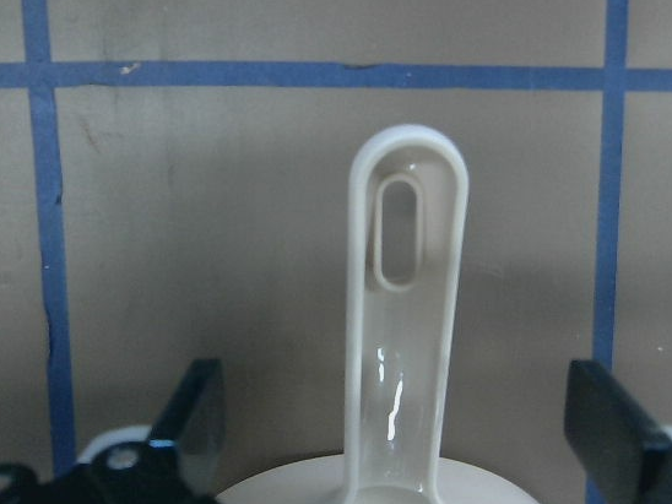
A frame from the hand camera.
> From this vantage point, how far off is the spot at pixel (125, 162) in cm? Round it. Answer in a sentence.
Along the camera's viewing axis, the spot at pixel (125, 162) is 23 cm out.
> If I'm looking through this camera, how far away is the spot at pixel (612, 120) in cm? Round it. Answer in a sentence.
From the look of it, the spot at pixel (612, 120) is 24 cm from the camera.
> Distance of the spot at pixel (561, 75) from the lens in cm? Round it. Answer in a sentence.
From the look of it, the spot at pixel (561, 75) is 24 cm from the camera.
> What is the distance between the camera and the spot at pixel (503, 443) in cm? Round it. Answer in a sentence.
From where the picture was taken, the spot at pixel (503, 443) is about 25 cm away.
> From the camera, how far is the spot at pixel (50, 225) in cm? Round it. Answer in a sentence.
The camera's distance to the spot at pixel (50, 225) comes out to 23 cm.
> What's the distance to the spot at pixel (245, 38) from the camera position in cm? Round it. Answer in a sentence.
Along the camera's viewing axis, the spot at pixel (245, 38) is 23 cm out.
